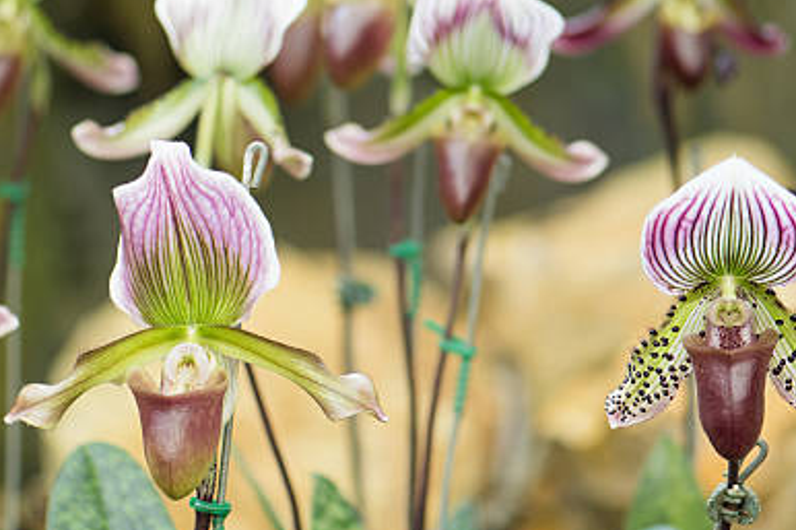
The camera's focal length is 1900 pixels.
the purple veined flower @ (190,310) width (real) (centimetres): 9
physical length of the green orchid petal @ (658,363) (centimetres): 4
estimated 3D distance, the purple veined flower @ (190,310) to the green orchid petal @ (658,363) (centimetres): 12
